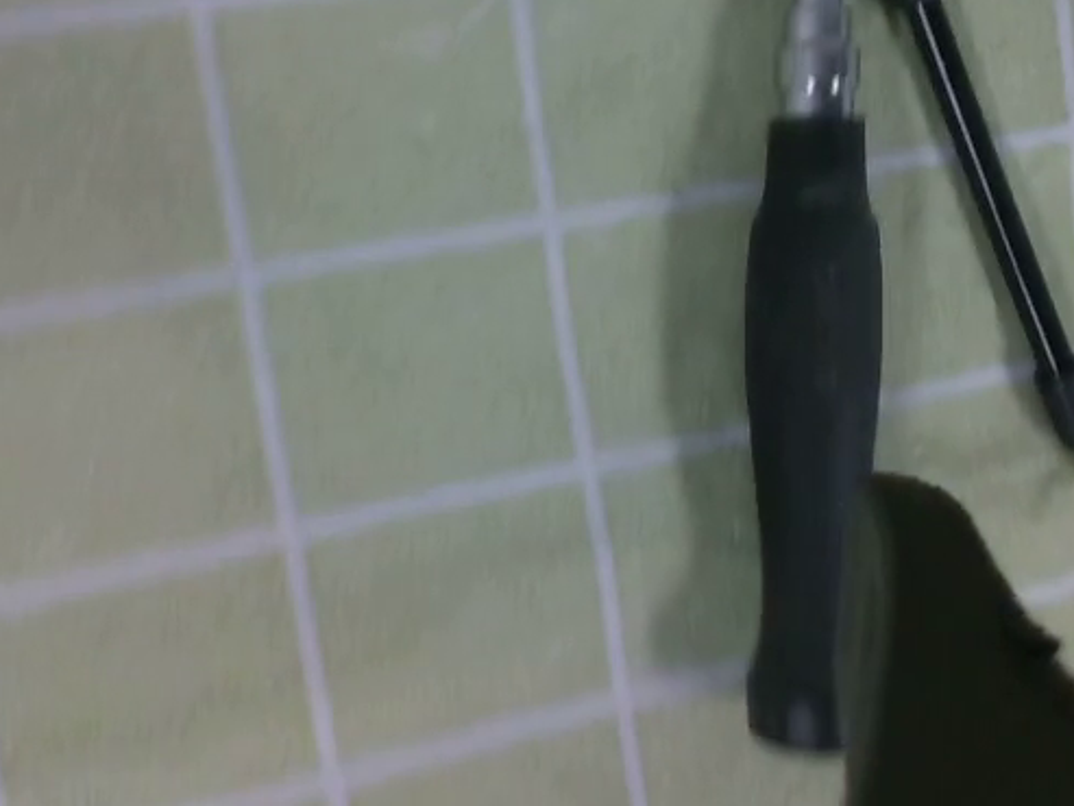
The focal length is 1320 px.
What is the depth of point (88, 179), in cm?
19.9
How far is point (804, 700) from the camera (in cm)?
21.3
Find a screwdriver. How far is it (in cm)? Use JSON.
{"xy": [811, 353], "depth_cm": 21.2}
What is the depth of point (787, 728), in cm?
21.4
